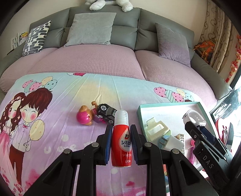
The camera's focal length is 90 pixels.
Input: distance camera the point at (x=166, y=139)
Output: 176 millimetres
Input: Which one is more distant from the lens: the upright red bottle @ (x=121, y=140) or the black toy car @ (x=106, y=113)?
Output: the black toy car
Input: Of the point at (x=186, y=135) and the point at (x=186, y=41), which lies nearer to the camera?
Output: the point at (x=186, y=135)
Input: Is it the case that the point at (x=141, y=147) lies farther from the camera than the pink-and-orange bear toy @ (x=84, y=116)? Yes or no?
Output: no
Input: I need the actual distance from the black toy car @ (x=106, y=113) to the pink-and-orange bear toy @ (x=84, y=116), not the on-screen one.
Output: 49 millimetres
Input: What's the as-the-crow-flies distance from the upright red bottle @ (x=121, y=140) to the cartoon-print cloth @ (x=60, y=128)?
Output: 178 millimetres
Input: Which would the camera see as farther away: the point at (x=139, y=121) or the point at (x=50, y=161)?
Output: the point at (x=139, y=121)
Input: From the camera's point of view, how much farther is the cartoon-print cloth @ (x=60, y=128) than the point at (x=52, y=155)?
Output: 47 millimetres
